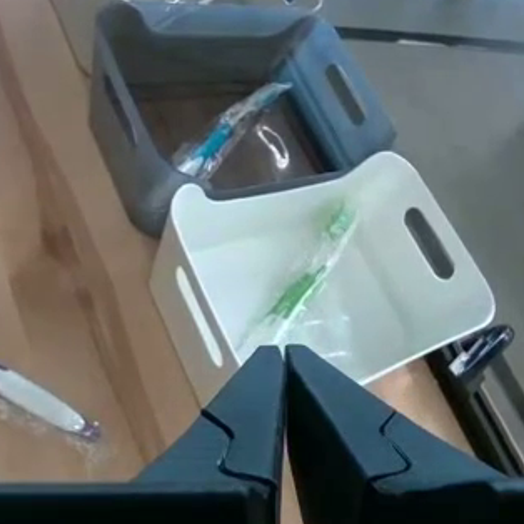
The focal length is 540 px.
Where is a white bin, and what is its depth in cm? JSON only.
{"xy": [236, 242], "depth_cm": 38.6}
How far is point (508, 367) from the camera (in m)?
1.622
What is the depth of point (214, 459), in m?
0.062
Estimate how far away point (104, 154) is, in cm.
37.7
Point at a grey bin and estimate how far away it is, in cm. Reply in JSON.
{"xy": [184, 54], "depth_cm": 40.4}
